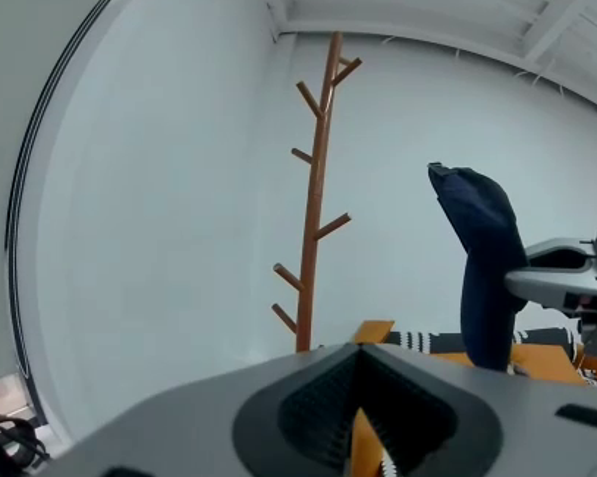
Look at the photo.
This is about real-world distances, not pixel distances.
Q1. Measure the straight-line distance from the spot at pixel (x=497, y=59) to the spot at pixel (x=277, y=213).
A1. roughly 200.2 centimeters

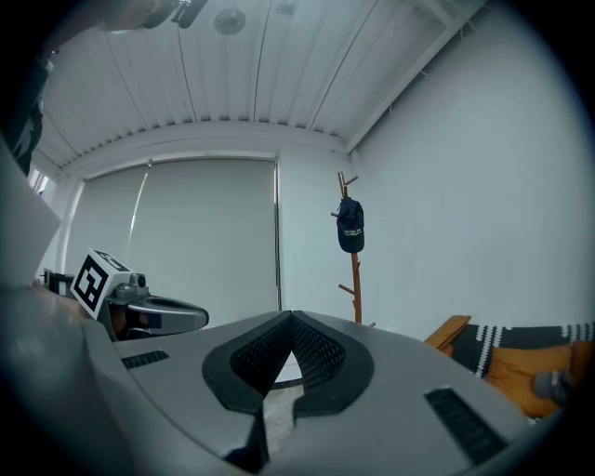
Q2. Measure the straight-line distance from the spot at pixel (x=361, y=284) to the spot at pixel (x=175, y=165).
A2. roughly 244.7 centimeters

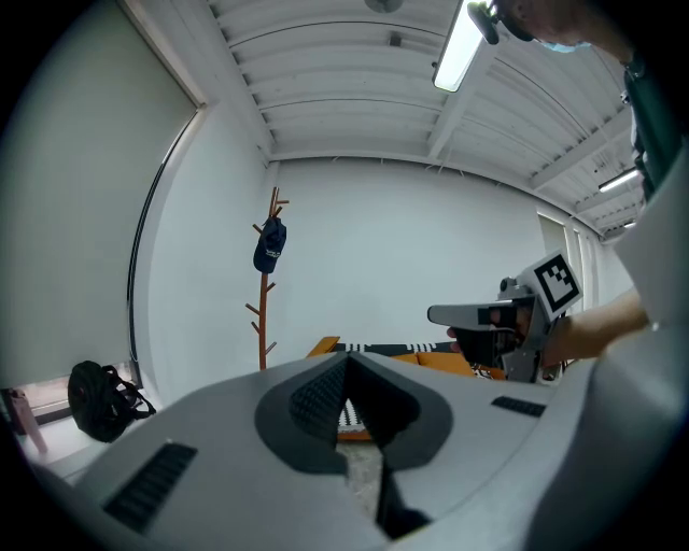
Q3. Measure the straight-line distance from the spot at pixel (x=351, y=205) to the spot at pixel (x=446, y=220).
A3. roughly 107.4 centimeters

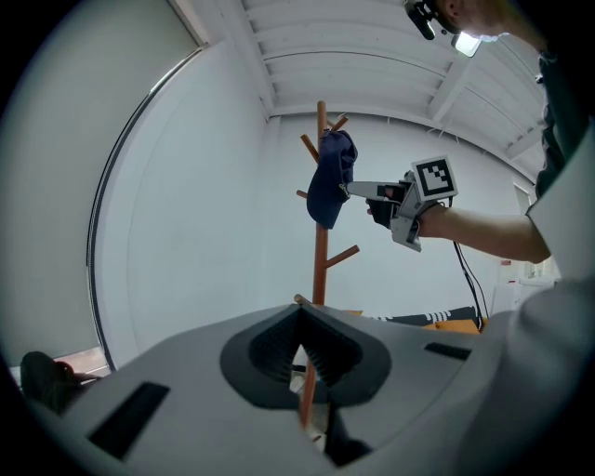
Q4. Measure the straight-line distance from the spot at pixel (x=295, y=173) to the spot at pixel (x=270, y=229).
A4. roughly 57.6 centimeters

